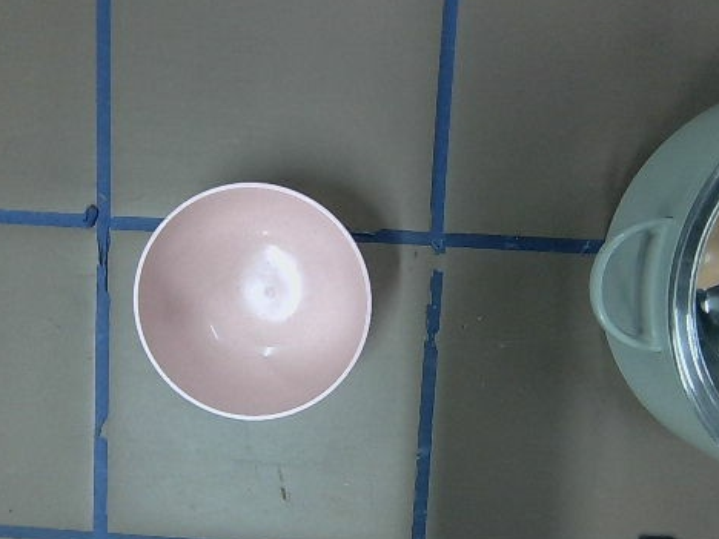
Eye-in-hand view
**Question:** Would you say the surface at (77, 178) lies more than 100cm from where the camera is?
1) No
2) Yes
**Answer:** 1) No

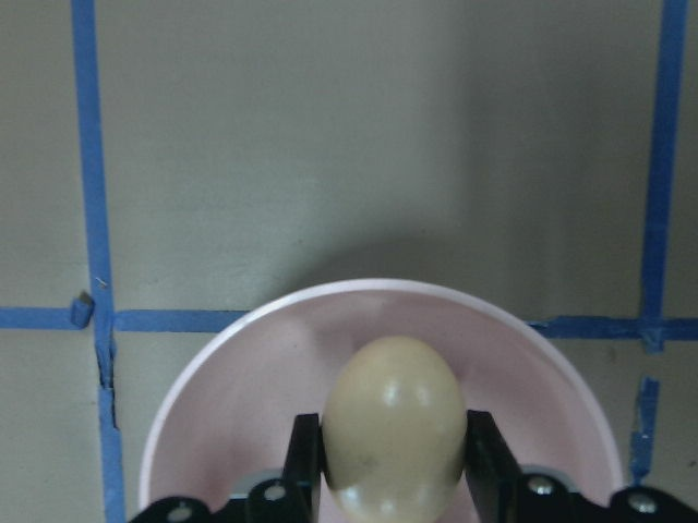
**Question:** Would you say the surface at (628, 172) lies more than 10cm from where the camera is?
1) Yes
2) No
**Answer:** 1) Yes

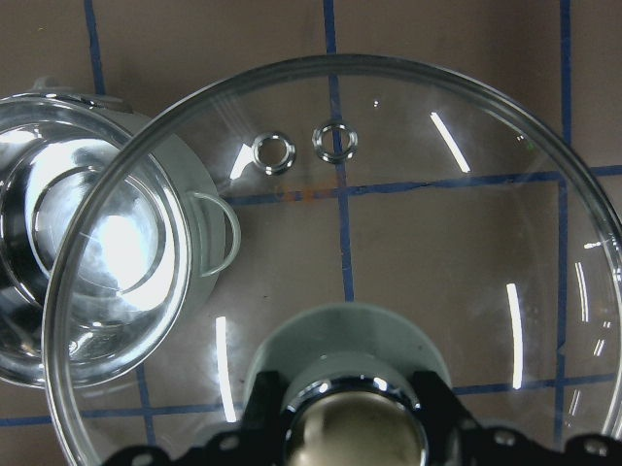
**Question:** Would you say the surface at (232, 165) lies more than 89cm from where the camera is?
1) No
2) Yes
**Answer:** 1) No

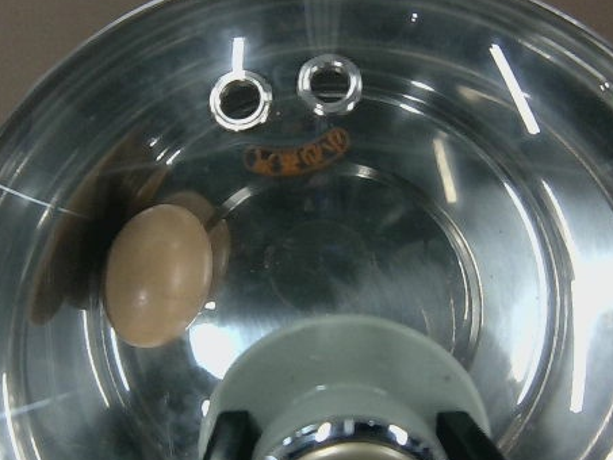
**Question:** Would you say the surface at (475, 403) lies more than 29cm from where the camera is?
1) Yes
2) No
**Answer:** 2) No

